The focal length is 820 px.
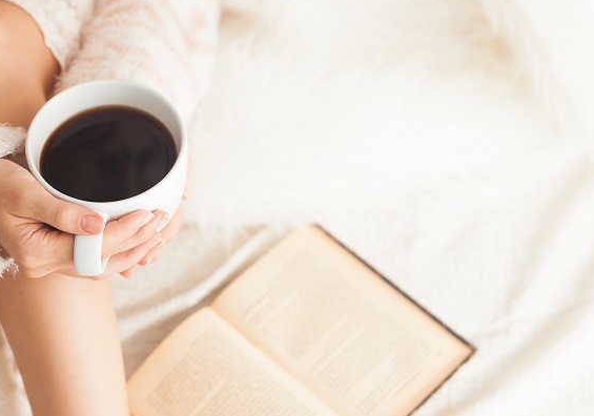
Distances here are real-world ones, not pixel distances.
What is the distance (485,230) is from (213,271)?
31 centimetres

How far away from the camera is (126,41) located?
2.46 ft

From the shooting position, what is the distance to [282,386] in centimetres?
81

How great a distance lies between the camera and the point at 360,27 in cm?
93

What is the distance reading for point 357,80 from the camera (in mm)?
925

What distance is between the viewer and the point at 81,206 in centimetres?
54

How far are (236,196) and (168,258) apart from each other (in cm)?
10

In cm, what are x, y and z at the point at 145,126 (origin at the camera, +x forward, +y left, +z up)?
(60, 11, 6)

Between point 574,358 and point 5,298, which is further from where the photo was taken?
point 574,358

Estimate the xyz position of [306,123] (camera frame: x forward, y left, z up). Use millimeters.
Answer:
(912, -10, 93)

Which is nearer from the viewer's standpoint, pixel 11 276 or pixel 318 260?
pixel 11 276

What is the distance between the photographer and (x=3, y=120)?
0.69 m

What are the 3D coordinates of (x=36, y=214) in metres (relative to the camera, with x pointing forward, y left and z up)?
(0.58, 0.19, 0.00)

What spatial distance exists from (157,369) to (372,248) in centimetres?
28

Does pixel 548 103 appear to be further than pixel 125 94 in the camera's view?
Yes

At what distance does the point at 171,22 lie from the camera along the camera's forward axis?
80 centimetres

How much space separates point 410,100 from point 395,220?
0.14 meters

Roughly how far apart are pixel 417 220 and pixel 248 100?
0.24 metres

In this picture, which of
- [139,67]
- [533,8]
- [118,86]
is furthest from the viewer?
[533,8]

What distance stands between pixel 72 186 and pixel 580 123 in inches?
23.7

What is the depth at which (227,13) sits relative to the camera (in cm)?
95

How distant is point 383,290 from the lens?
894 millimetres

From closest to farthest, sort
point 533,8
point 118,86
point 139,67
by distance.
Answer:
point 118,86 < point 139,67 < point 533,8
